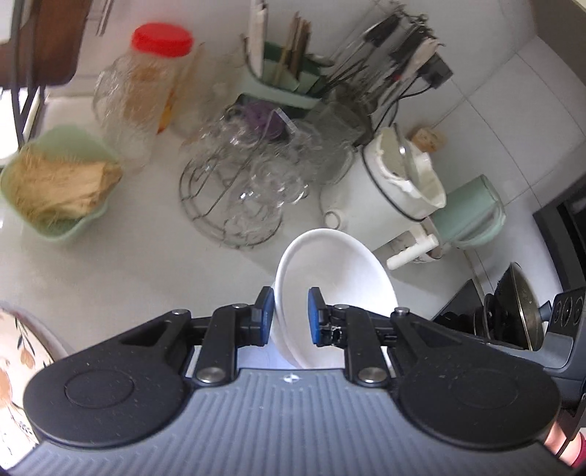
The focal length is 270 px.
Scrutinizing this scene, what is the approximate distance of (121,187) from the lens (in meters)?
0.32

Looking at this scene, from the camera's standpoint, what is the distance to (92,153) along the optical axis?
0.26m

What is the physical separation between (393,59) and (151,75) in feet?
1.40

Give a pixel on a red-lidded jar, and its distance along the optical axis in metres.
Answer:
[146, 84], 0.276 metres

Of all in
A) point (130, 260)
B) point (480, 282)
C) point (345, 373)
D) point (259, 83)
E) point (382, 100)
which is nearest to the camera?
point (345, 373)

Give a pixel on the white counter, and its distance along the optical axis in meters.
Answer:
(146,264), 0.297 meters

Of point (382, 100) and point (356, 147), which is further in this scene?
point (382, 100)

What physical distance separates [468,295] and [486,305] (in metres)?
0.17

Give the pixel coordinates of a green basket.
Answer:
[55, 182]

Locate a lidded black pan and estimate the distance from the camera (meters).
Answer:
[513, 304], 0.461 meters

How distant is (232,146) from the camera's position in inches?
12.68

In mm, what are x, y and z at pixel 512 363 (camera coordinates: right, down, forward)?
(62, 37, 52)

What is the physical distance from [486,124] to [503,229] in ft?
1.28

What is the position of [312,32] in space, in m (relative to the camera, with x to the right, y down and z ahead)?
(0.037, -0.376, 0.423)

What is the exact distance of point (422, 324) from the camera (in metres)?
0.09

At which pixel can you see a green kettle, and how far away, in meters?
(472, 212), 0.630 meters

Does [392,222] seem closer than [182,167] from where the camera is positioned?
No

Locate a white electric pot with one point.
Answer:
(385, 193)

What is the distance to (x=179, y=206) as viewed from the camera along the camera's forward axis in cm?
36.2

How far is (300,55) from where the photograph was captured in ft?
1.25

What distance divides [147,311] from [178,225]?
0.415ft

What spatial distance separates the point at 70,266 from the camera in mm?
236

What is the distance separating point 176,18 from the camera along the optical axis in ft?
0.97
